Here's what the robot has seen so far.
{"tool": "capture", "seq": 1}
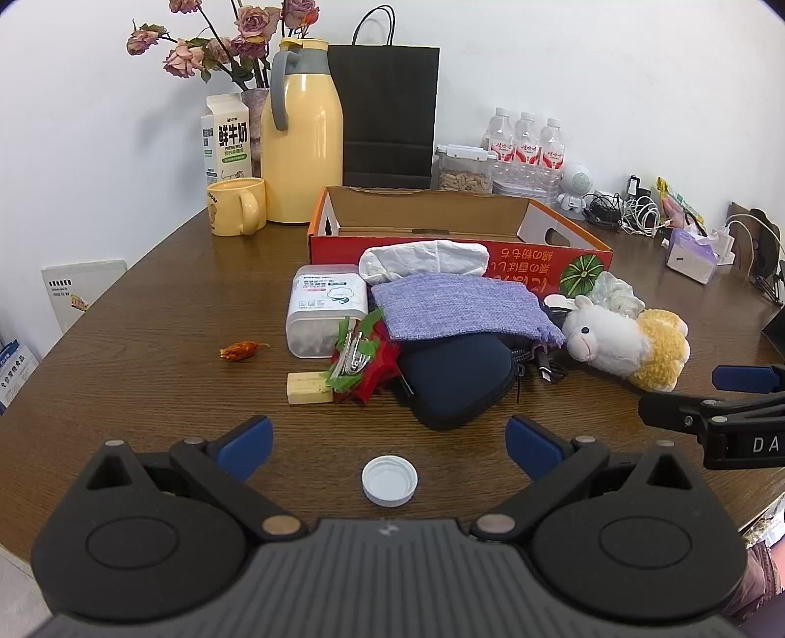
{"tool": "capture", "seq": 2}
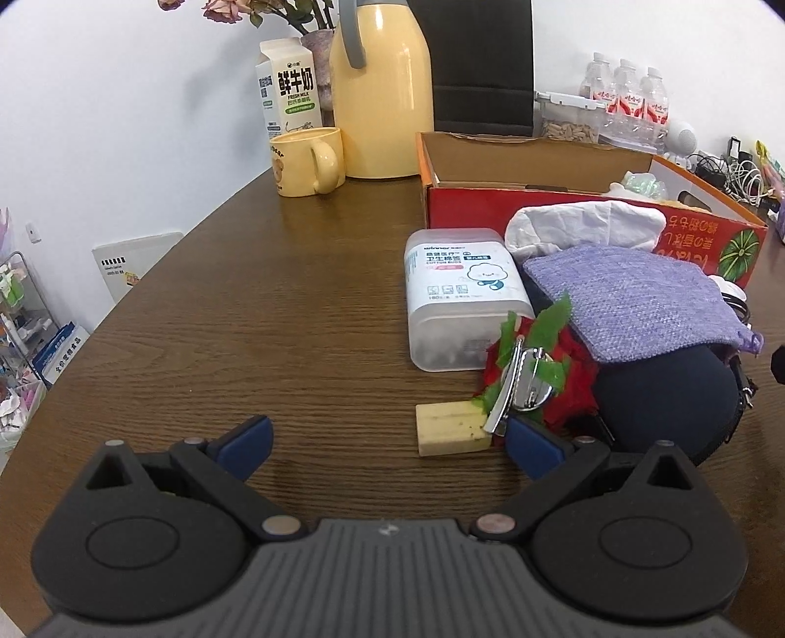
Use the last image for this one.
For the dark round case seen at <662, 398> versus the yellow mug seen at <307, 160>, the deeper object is the yellow mug.
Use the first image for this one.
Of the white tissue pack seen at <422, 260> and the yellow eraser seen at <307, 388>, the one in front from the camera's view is the yellow eraser.
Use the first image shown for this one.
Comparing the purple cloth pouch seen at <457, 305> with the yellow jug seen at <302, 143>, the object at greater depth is the yellow jug.
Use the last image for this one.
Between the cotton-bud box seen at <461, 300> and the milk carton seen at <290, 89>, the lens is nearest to the cotton-bud box.
